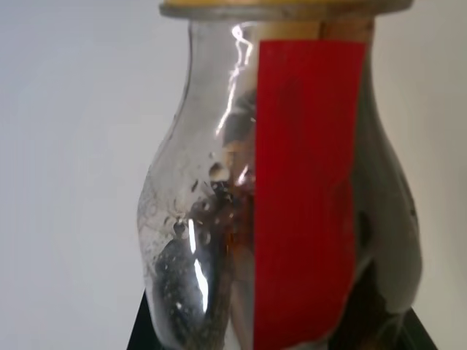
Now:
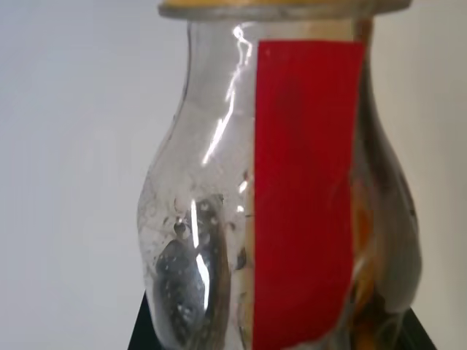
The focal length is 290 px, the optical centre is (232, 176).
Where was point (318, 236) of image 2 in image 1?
on the gripper
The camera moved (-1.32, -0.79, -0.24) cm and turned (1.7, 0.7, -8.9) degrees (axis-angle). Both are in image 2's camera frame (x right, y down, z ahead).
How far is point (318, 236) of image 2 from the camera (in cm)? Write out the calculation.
In image 1: it moves with the camera, so can't triangulate
Depth by eye: about 8.0 cm
